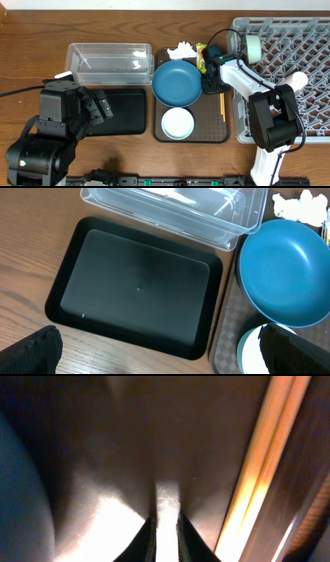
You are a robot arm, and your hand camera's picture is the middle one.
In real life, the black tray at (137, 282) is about 28 centimetres long.
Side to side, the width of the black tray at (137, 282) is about 20 centimetres.
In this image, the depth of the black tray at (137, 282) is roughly 40 centimetres.
